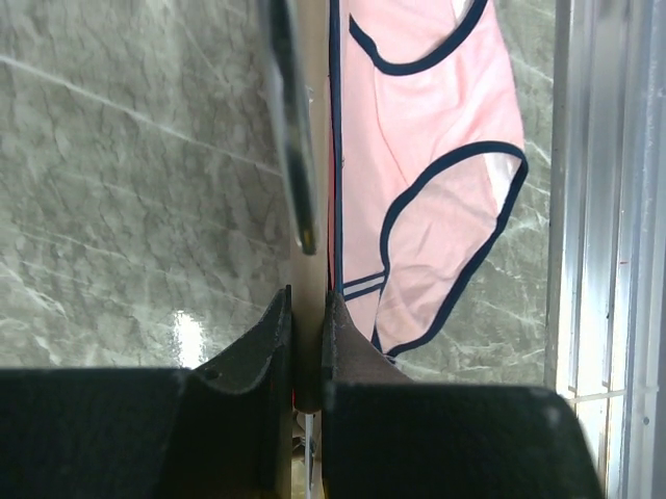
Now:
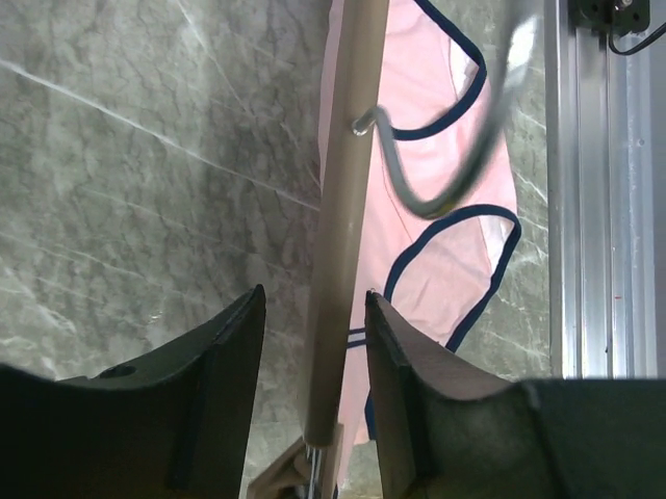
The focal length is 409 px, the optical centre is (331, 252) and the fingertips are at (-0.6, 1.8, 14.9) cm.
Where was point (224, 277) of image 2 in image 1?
[206, 254]
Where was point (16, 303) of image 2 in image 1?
[4, 286]
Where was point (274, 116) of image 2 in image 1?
[250, 84]
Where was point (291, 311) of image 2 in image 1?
[276, 285]
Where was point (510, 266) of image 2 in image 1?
[507, 231]
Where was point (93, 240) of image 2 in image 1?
[72, 223]
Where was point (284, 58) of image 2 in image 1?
[258, 17]
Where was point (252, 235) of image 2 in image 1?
[232, 211]
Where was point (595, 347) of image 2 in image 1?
[597, 311]
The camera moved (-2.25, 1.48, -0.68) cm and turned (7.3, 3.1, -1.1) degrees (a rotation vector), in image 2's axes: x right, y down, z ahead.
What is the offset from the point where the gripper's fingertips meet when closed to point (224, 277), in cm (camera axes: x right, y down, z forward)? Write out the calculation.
Same point in image 1: (206, 254)
Lens distortion: small
Without the rotation = (206, 254) rotated by (-7.3, -3.1, 1.1) degrees = (180, 304)
Parallax in x = 180 − 224 = -44 px
Pixels from centre = 180 − 331 = -151 px
Depth = (focal length × move right − pixels from centre × move ahead) ÷ parallax = (409 × (-2.25) − (-151) × (-0.68)) ÷ (-44) = (-920.25 − 102.68) ÷ (-44) = -1022.93 ÷ (-44) = 23.2 cm
Right of the camera = (x − centre x) × depth ÷ focal length = (224 − 331) × 23.2 ÷ 409 = -6.1 cm
Down from the camera = (y − centre y) × depth ÷ focal length = (277 − 252) × 23.2 ÷ 409 = 1.4 cm
Offset = (right, down, depth) − fingertips = (-6.1, 1.4, 23.2) − (-0.6, 1.8, 14.9) = (-5.5, -0.4, 8.3) cm
Between the fingers? no
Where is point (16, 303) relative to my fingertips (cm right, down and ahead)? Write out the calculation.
Same point in image 1: (4, 286)
Lens distortion: small
Without the rotation = (4, 286) rotated by (-7.3, -3.1, 1.1) degrees = (-42, 335)
Parallax in x = -42 − 16 = -58 px
Pixels from centre = -42 − 331 = -373 px
Depth = (focal length × move right − pixels from centre × move ahead) ÷ parallax = (409 × (-2.25) − (-373) × (-0.68)) ÷ (-58) = (-920.25 − 253.64) ÷ (-58) = -1173.89 ÷ (-58) = 20.2 cm
Right of the camera ≈ -15.8 cm
Down from the camera ≈ 2.6 cm
Offset = (right, down, depth) − fingertips = (-15.8, 2.6, 20.2) − (-0.6, 1.8, 14.9) = (-15.2, 0.8, 5.3) cm
Between the fingers? no
